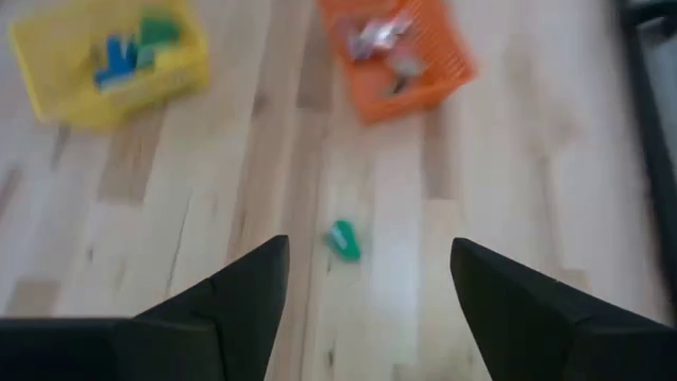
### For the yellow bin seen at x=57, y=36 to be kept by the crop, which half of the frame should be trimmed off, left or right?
right

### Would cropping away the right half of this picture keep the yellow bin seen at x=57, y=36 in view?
yes

